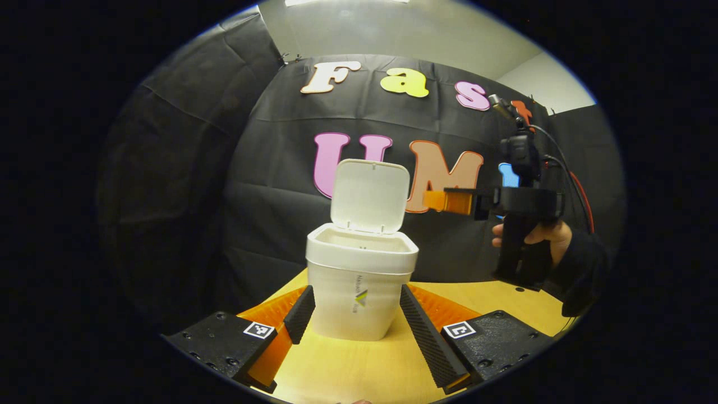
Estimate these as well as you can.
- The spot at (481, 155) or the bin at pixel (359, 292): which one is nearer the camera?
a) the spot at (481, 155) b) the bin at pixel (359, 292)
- b) the bin at pixel (359, 292)
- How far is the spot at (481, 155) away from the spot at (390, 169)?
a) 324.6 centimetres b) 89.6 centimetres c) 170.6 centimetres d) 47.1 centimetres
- d) 47.1 centimetres
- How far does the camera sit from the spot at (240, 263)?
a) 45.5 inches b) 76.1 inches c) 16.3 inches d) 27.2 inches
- d) 27.2 inches
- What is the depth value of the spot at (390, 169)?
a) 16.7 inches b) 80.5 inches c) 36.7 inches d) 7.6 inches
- a) 16.7 inches
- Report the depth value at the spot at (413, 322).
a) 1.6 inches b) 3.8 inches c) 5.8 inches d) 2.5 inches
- b) 3.8 inches
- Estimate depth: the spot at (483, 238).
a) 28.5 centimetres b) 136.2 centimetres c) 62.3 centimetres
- c) 62.3 centimetres
